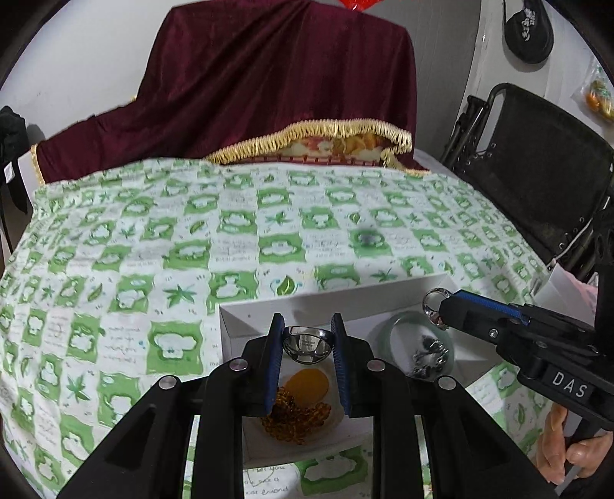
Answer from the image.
closest to cam between the surface at [159, 266] and the surface at [435, 82]?
=> surface at [159, 266]
What distance separates the surface at [231, 349] from the camera (mm)? Number only.
=> 154
Distance, the surface at [214, 275] to the surface at [190, 316] (mm)? Number only.
=> 45
How far into the scene is the surface at [460, 154], counting from the camera (mm)? Number only.
=> 604
